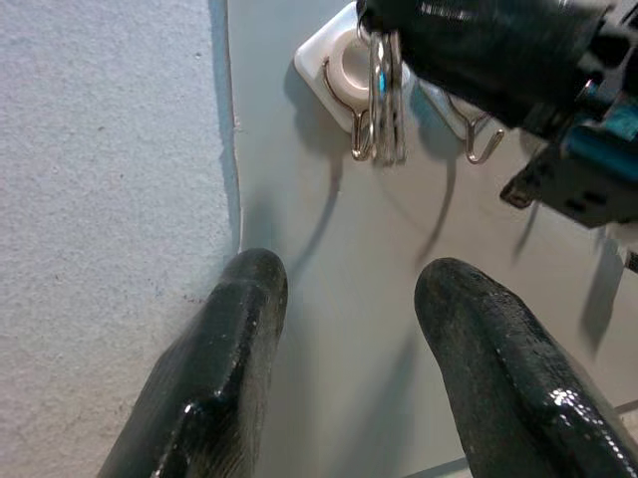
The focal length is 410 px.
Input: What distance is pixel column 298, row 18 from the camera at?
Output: 163 millimetres
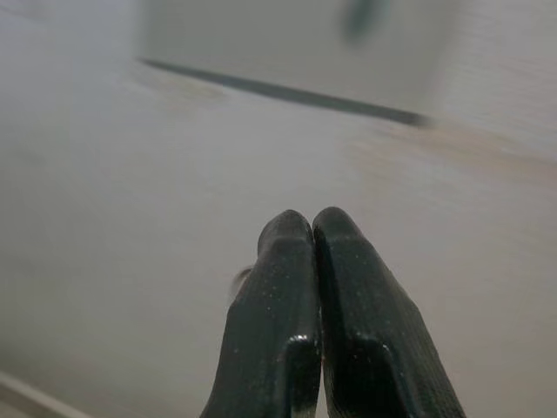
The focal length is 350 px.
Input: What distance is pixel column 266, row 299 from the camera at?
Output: 62 millimetres
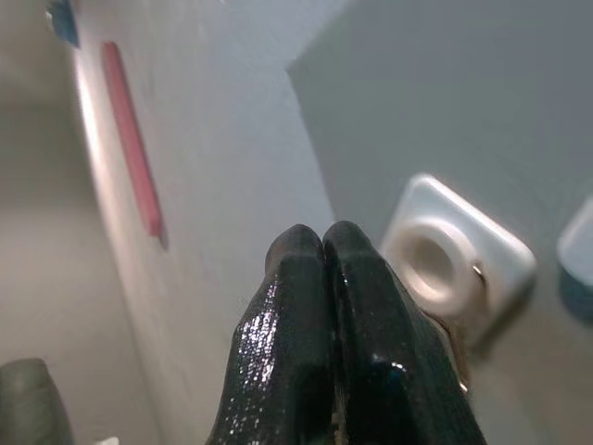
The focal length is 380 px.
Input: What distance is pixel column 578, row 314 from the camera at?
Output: 88 millimetres
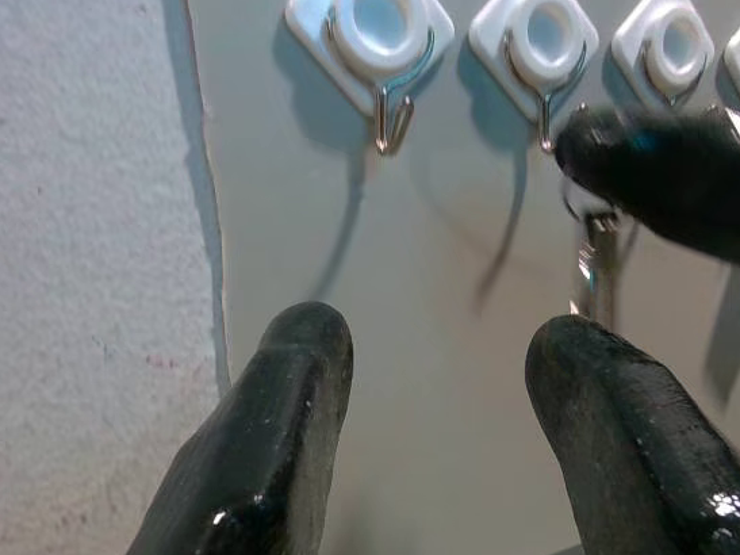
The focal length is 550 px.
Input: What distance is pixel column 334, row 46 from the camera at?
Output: 162 millimetres
